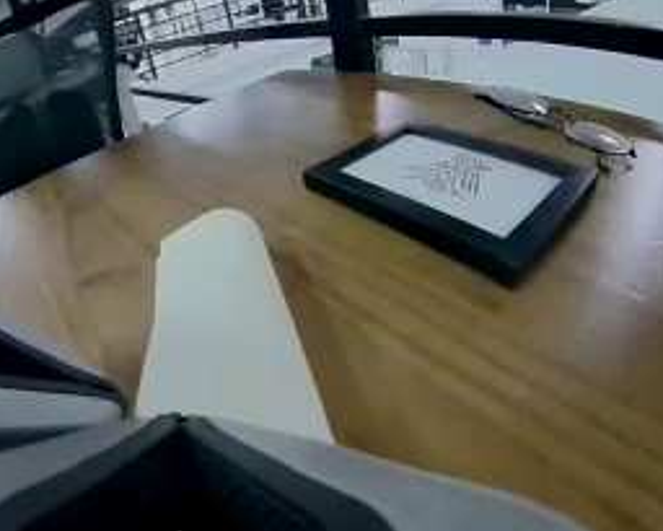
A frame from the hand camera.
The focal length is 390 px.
less depth (the surface at (60, 301) vs the surface at (257, 146)) ... surface at (60, 301)
less depth (the surface at (58, 221) vs the surface at (376, 444)) ... surface at (376, 444)
less depth (the surface at (428, 133) vs the surface at (29, 475)) ... surface at (29, 475)
